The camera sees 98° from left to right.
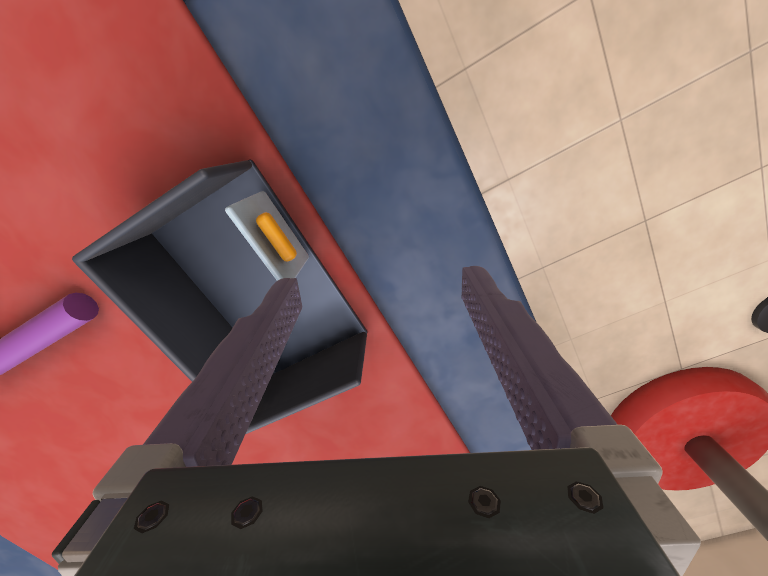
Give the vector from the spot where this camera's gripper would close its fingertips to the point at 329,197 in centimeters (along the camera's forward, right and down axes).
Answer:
(5.2, -3.4, -5.9)

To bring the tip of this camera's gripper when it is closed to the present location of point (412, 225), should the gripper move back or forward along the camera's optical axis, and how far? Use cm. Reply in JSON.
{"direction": "forward", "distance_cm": 5.9}

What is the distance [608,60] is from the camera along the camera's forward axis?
2.673 ft

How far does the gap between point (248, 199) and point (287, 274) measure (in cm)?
4.6

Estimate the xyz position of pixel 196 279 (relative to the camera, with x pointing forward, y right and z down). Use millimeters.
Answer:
(235, -131, -6)

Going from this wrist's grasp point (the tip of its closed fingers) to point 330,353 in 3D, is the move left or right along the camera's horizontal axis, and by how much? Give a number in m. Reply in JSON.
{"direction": "left", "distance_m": 0.037}

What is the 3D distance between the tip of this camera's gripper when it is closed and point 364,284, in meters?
0.079

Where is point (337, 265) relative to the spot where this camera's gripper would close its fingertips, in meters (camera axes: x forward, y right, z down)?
(0.064, -0.030, -0.015)

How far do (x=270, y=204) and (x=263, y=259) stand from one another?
0.049m

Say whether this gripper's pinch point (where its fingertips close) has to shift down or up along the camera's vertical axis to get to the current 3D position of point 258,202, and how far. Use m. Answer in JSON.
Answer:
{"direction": "up", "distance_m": 0.048}

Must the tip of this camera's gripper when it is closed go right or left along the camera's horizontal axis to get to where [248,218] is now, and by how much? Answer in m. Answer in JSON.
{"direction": "left", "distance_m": 0.068}

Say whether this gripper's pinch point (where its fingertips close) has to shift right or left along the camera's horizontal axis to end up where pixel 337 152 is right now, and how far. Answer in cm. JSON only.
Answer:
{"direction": "left", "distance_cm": 2.7}

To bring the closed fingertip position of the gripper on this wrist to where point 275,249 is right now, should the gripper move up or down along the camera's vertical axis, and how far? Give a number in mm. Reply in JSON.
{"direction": "up", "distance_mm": 20}

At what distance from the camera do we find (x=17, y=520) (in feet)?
1.201

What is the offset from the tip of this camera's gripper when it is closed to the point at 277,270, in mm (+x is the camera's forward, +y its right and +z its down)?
(8, -54, -9)

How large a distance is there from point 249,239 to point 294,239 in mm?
47

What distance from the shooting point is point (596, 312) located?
1.102m

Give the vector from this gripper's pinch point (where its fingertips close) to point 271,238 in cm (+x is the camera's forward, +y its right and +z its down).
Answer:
(0.7, -5.7, -2.5)

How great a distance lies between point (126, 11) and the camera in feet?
0.575

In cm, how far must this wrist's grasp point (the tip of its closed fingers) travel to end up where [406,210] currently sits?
7.7
